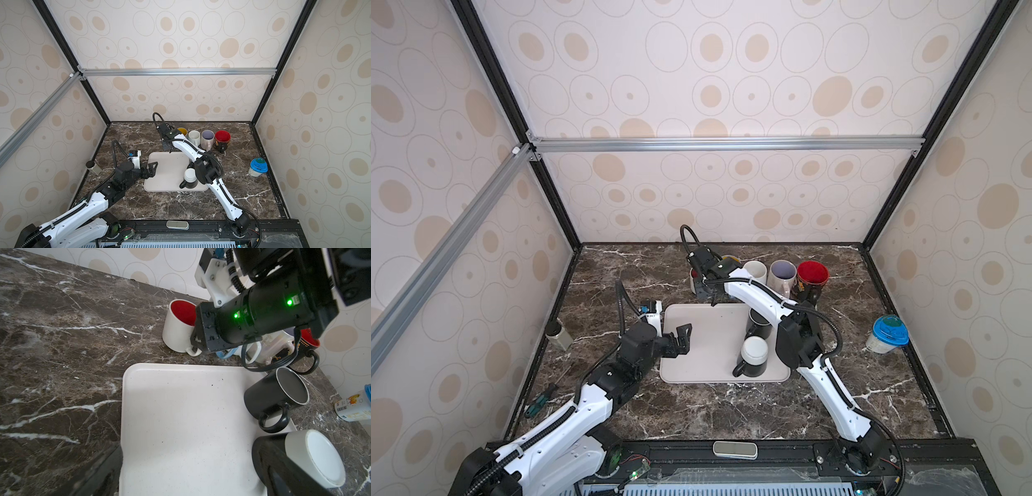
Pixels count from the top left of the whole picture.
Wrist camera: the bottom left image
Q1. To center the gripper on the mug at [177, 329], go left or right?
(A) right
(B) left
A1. (B) left

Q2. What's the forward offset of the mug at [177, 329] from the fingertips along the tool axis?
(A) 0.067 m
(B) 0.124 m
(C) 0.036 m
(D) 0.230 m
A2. (D) 0.230 m

